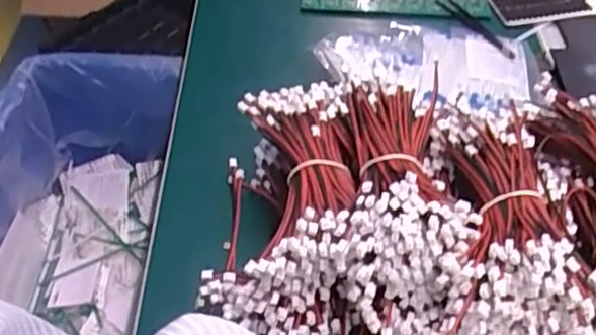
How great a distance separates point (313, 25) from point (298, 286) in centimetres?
33.3

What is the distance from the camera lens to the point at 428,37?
0.615 metres

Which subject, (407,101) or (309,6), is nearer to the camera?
(407,101)

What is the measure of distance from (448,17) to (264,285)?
39.5 cm

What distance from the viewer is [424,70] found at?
57.5 centimetres

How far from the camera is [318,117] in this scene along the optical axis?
1.461 feet

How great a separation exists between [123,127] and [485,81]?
0.522 m

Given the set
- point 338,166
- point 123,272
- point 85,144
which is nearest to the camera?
point 338,166

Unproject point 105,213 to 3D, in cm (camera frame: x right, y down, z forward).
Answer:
(-24.4, 5.9, 86.9)

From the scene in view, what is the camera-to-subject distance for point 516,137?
399 millimetres

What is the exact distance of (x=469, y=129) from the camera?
41.4cm

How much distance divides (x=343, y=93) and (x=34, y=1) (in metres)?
1.286

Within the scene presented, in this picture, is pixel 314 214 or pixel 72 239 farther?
pixel 72 239

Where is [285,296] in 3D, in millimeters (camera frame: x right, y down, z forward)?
(-6, 79, 397)

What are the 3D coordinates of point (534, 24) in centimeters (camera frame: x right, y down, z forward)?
(24.7, -14.9, 64.1)

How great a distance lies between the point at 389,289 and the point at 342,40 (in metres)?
0.300

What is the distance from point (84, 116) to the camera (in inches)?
35.45

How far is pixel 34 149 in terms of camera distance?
843mm

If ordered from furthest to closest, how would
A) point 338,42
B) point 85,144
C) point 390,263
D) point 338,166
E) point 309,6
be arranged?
1. point 85,144
2. point 309,6
3. point 338,42
4. point 338,166
5. point 390,263

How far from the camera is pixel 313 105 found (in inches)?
17.85

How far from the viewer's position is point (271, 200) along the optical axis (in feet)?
1.571

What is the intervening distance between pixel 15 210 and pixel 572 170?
616 millimetres

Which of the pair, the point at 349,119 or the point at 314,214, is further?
the point at 349,119
